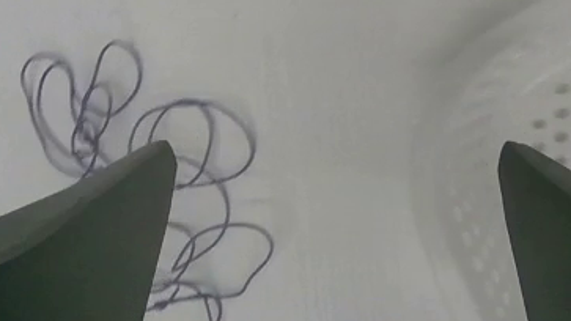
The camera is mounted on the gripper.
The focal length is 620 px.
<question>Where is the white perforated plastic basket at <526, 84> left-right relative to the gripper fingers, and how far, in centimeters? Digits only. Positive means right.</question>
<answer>+9.7</answer>
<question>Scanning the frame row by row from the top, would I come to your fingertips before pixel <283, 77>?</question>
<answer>no</answer>
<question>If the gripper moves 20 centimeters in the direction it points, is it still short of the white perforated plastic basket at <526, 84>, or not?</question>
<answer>no</answer>
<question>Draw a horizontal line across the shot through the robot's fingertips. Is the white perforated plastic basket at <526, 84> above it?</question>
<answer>yes</answer>
